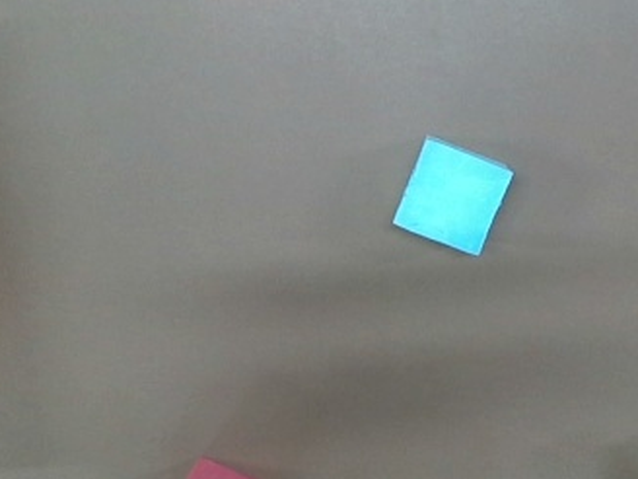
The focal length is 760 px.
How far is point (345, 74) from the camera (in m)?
0.53
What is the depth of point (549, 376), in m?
0.58
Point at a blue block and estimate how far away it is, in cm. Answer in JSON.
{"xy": [454, 193], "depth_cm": 49.0}
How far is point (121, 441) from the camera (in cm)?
58.3
